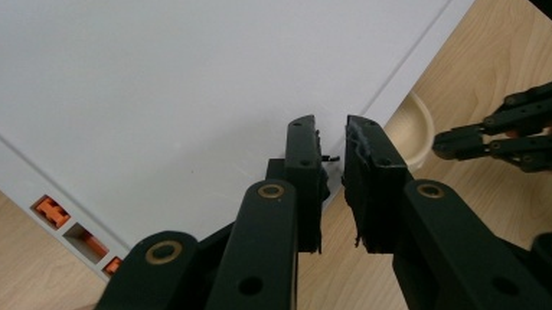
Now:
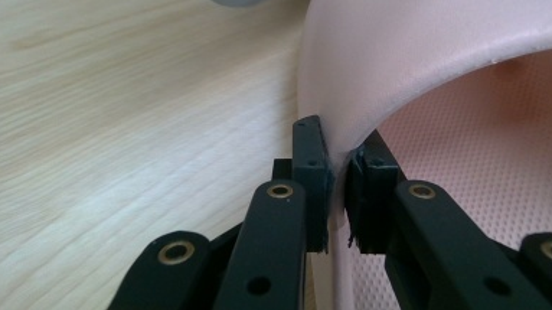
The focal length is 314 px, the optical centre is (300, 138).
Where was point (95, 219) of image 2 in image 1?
out of view
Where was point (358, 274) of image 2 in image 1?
out of view
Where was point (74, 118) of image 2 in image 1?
out of view
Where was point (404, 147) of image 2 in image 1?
out of view
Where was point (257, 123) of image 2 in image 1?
out of view
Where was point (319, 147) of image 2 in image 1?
on the gripper
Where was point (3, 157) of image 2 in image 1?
out of view
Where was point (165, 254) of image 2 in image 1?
on the gripper
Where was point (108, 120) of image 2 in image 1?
out of view
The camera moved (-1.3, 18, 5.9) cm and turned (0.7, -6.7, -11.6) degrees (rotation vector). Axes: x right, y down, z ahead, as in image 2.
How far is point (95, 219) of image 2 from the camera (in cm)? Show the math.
Match in image 1: out of view, so can't triangulate
Depth by eye ≈ 14.5 cm
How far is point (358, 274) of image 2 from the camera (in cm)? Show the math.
Match in image 1: out of view, so can't triangulate
Depth by eye ≈ 13.3 cm
